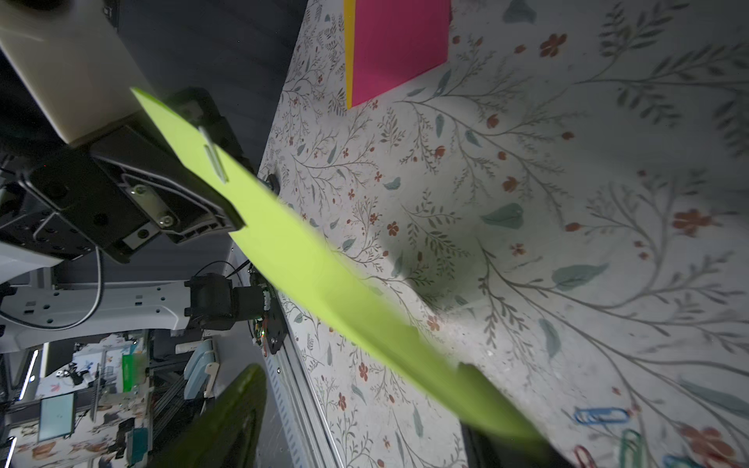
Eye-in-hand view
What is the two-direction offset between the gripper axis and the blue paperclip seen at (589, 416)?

Right 14.4 centimeters and down 8.6 centimeters

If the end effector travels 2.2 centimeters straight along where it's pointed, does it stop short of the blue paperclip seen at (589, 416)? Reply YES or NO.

YES

